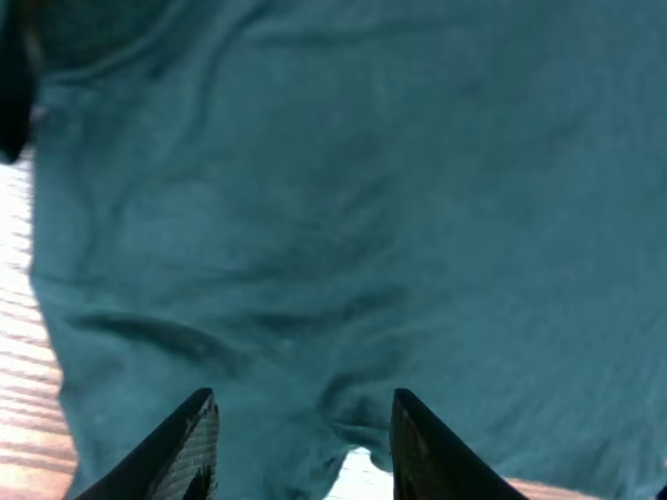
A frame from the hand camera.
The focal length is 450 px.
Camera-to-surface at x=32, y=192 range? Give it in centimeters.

Seen from the camera, the surface at x=32, y=192 lies at a depth of 14.3 centimetres.

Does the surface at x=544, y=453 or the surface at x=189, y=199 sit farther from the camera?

Of the surface at x=544, y=453 and the surface at x=189, y=199, the camera is farther from the surface at x=544, y=453.

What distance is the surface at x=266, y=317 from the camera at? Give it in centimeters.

The surface at x=266, y=317 lies at roughly 19.8 centimetres from the camera.

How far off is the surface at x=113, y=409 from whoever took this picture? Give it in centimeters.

The surface at x=113, y=409 has a depth from the camera of 18.4 centimetres.

